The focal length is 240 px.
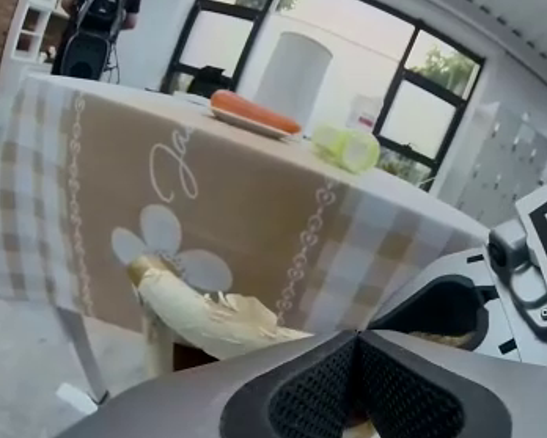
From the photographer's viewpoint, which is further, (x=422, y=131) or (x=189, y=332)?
(x=422, y=131)

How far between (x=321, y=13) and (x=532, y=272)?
10.369ft

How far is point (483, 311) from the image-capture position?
0.10m

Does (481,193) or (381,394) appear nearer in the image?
(381,394)

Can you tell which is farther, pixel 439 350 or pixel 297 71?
pixel 297 71

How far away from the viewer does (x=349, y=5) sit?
2.05 metres

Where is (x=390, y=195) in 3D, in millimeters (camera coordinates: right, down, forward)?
(127, -27, 238)

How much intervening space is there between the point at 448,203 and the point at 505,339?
2.46m

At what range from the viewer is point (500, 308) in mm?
90

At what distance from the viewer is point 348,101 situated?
7.865 ft

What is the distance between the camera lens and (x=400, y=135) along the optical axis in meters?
2.36

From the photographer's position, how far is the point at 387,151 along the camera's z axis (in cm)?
245.2

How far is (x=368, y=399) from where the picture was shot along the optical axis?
8.4 centimetres

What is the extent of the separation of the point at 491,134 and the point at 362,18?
76.06 inches

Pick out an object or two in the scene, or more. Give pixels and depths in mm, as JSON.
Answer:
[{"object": "rail", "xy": [195, 311], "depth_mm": 173}]

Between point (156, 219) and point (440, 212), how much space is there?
13.69 inches

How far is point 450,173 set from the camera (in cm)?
205.7

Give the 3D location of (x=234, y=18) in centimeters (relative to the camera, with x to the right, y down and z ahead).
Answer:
(-60.0, -229.5, 236.7)
